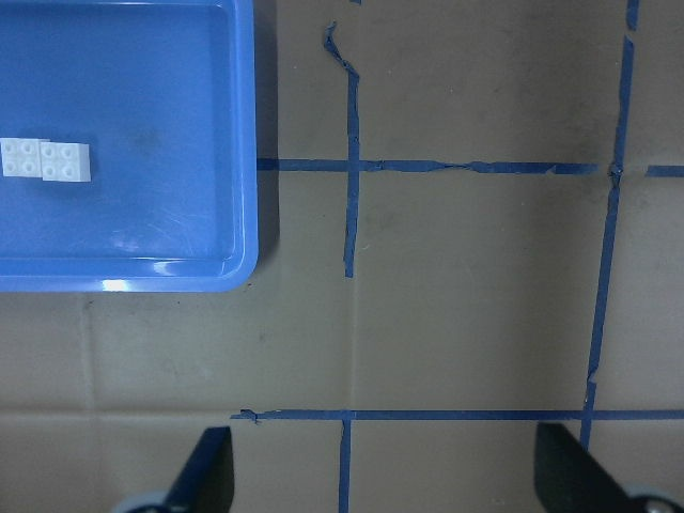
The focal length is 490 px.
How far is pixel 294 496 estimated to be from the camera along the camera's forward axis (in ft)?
1.628

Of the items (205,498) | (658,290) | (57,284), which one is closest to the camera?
(205,498)

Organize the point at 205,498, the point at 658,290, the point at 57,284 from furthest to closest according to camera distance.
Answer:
the point at 658,290
the point at 57,284
the point at 205,498

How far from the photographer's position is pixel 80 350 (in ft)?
1.521

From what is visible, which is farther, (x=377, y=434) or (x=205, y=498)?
(x=377, y=434)

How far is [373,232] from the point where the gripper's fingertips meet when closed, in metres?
0.301

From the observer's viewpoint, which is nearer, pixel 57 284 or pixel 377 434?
pixel 57 284

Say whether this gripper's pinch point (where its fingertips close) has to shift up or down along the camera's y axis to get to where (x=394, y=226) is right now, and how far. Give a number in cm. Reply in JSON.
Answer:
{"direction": "up", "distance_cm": 8.5}

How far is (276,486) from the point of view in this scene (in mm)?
494

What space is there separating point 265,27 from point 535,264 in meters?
0.319

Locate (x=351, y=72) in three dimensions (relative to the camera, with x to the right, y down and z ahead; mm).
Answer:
(2, -156, 424)

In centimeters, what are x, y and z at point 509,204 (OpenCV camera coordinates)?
(14.6, -4.4, 44.8)

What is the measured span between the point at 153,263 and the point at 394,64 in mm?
276

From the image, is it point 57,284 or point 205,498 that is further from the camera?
point 57,284

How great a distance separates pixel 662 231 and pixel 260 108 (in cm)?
38.3

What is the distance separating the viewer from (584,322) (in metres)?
0.471

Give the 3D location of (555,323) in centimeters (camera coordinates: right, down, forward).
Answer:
(19.7, 6.7, 47.0)

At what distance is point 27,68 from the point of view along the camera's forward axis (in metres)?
0.418

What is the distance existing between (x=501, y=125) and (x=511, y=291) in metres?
0.152

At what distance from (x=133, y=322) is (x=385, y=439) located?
0.267m

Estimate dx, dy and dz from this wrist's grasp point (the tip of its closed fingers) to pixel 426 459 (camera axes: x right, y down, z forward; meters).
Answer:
(0.067, 0.145, 0.333)

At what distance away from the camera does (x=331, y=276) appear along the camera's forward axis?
0.456 metres

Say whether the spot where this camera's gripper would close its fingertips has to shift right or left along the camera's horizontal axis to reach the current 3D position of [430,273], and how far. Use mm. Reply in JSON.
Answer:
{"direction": "right", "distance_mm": 65}

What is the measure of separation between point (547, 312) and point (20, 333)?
49.5 cm

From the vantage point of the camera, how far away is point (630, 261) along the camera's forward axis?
0.461 m

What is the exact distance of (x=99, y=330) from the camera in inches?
18.14

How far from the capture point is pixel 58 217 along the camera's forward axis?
441mm
